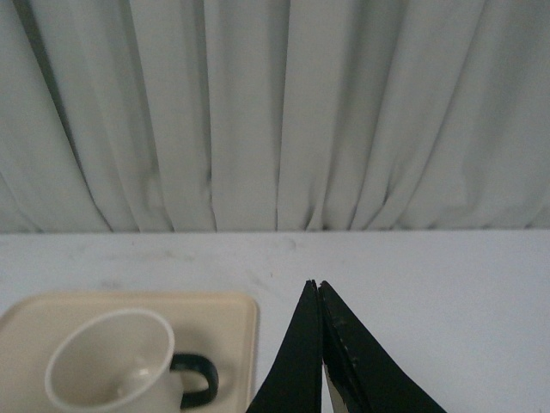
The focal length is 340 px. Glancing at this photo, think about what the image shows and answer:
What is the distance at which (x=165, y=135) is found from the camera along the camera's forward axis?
456mm

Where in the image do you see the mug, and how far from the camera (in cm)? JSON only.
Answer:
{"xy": [112, 366], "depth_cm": 32.6}

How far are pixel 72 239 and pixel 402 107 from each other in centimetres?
55.5

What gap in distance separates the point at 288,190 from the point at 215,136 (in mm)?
137

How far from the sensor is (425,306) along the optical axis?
1.457ft

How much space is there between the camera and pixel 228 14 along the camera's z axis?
0.38 meters

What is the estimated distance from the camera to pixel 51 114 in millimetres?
450

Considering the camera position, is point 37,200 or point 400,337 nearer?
point 400,337

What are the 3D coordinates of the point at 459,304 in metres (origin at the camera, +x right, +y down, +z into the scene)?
(0.243, 0.123, 0.449)

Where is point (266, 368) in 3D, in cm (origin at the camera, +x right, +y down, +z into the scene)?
(-0.2, 3.3, 7.1)

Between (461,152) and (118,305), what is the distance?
51.8 centimetres

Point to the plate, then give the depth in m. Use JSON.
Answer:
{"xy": [233, 323], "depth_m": 0.415}

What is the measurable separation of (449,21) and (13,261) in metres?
0.69

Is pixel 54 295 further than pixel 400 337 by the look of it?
Yes

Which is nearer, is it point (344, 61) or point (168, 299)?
point (344, 61)

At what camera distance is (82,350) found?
294mm

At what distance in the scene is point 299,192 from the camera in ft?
1.72

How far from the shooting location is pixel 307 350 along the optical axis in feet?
0.23

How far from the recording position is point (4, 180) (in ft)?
1.68
